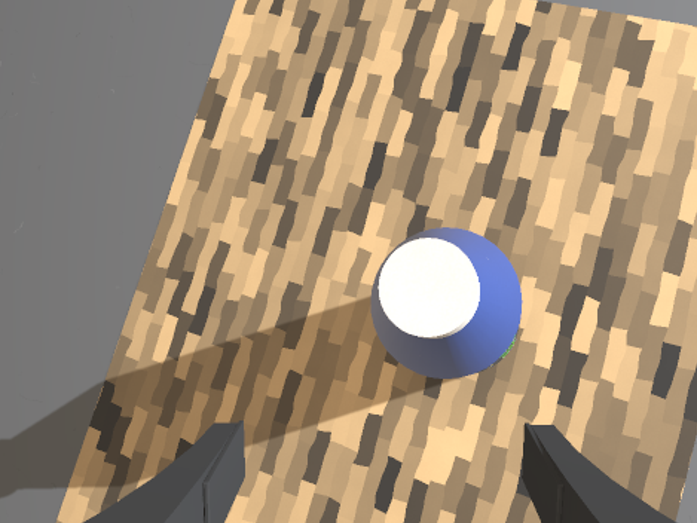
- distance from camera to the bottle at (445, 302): 0.180 meters.
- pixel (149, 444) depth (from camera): 0.368 meters.
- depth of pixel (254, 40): 0.393 meters.
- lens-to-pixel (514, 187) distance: 0.335 meters.
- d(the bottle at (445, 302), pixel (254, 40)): 0.276 meters.
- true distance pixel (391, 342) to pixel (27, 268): 0.292 meters.
